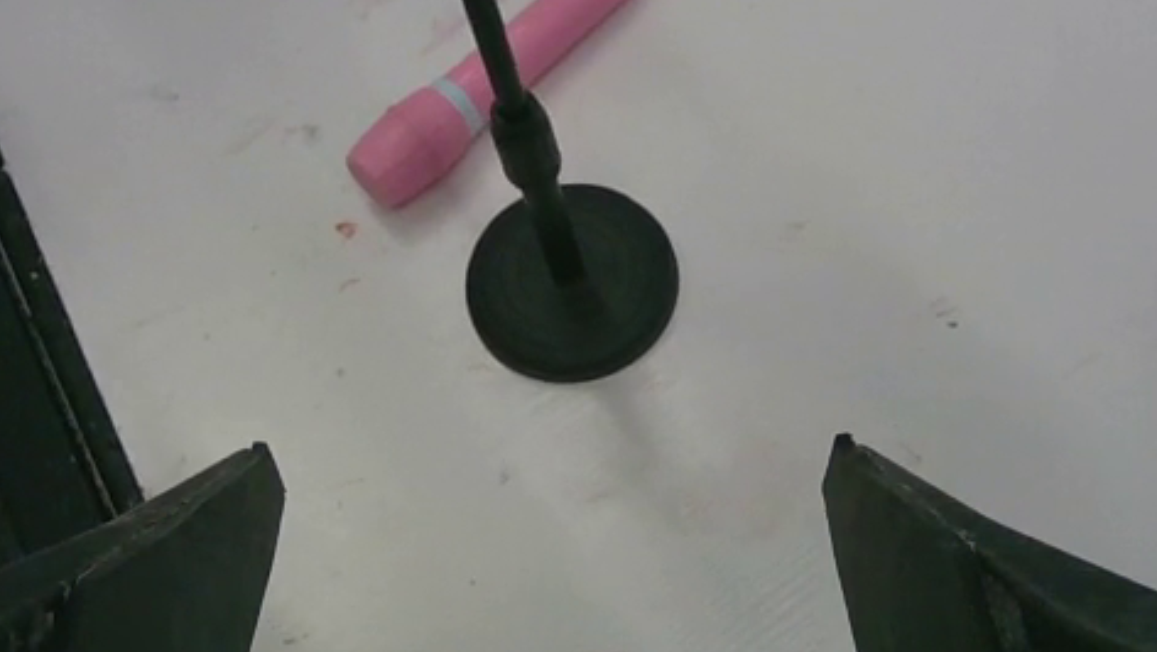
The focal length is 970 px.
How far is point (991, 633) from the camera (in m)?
0.09
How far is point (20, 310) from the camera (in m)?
0.55
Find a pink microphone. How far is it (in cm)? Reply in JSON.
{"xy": [427, 131], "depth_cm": 51.1}
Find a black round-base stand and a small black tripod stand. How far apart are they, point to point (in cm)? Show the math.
Black round-base stand: pixel (579, 329), depth ≈ 47.9 cm
Small black tripod stand: pixel (574, 280), depth ≈ 48.8 cm
Difference across the image ≈ 2.5 cm
Depth difference = 48.8 − 47.9 = 0.9 cm
Total distance = √(difference across the image² + depth difference²) = √(2.5² + 0.9²) = 2.7 cm
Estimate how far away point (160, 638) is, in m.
0.11
